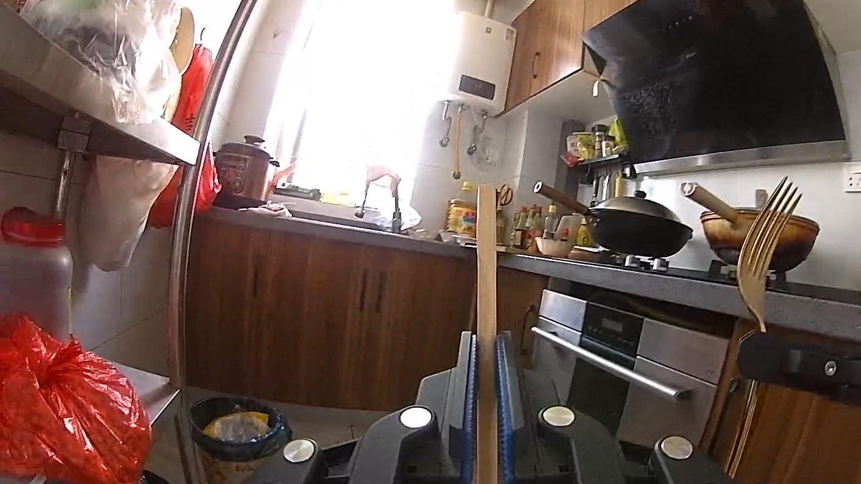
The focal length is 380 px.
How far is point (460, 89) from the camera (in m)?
1.810
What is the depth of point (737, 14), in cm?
71.4
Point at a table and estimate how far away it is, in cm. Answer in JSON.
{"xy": [702, 291], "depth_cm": 53.2}
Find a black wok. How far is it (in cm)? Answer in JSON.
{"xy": [638, 224], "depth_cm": 99.4}
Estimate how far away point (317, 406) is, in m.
1.269
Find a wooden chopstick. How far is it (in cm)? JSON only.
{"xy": [486, 294], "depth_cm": 13.1}
